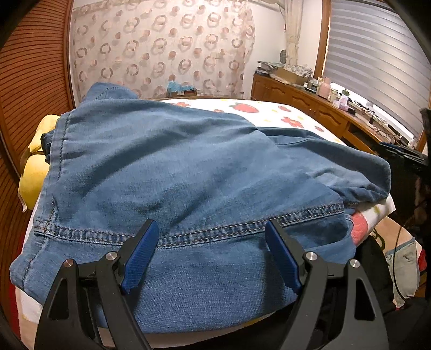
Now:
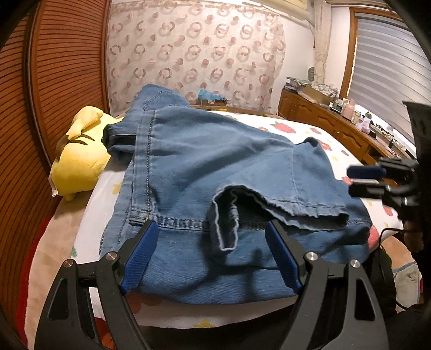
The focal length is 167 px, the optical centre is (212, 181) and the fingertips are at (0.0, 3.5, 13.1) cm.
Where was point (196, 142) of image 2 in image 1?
[110, 137]
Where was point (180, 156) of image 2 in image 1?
[91, 155]
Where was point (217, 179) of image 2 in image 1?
[122, 177]
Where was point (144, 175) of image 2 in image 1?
[54, 182]
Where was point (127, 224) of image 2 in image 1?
[33, 234]
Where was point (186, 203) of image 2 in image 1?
[86, 211]
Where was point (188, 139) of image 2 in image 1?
[103, 134]
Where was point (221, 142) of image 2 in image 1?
[139, 130]
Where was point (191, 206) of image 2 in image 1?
[89, 214]
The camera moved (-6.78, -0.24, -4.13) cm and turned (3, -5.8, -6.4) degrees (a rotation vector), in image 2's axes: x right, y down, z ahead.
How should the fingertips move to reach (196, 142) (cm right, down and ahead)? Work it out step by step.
In image 1: (110, 137)
Lens distortion: too large to triangulate
Estimated depth ≈ 20.2 cm
Right of the camera = (x - centre x) * depth / focal length = (196 - 212) * 20.2 / 167 = -1.9 cm
Down from the camera = (y - centre y) * depth / focal length = (142 - 181) * 20.2 / 167 = -4.7 cm
From the fingertips = (right, down, depth) - fingertips = (-1.9, -4.7, 20.2) - (0.0, 3.5, 13.1) = (-1.9, -8.2, 7.1) cm
Between the fingers? no
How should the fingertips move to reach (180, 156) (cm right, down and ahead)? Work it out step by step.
In image 1: (91, 155)
Lens distortion: too large to triangulate
Estimated depth ≈ 18.2 cm
Right of the camera = (x - centre x) * depth / focal length = (180 - 212) * 18.2 / 167 = -3.5 cm
Down from the camera = (y - centre y) * depth / focal length = (156 - 181) * 18.2 / 167 = -2.7 cm
From the fingertips = (right, down, depth) - fingertips = (-3.5, -2.7, 18.2) - (0.0, 3.5, 13.1) = (-3.5, -6.2, 5.1) cm
Between the fingers? no
